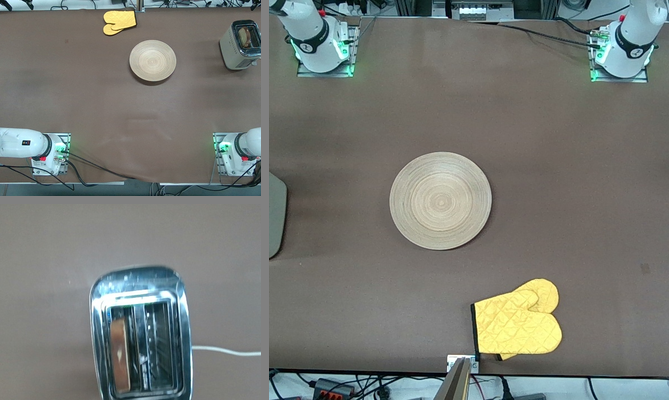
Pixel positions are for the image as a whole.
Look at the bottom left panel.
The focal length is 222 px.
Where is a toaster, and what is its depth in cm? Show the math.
Location: (141, 282)
Edge pixels: (93, 348), (190, 339)
Size in pixels = √((190 - 93)² + (348 - 339)²) = 97 px
Physical size ≈ 15.3 cm
Distance from the camera = focal length × physical size / size in pixels = 222 × 15.3 / 97 = 35.0 cm
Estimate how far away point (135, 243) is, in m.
0.51
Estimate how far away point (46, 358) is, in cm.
54.1
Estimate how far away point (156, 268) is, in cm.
33.8
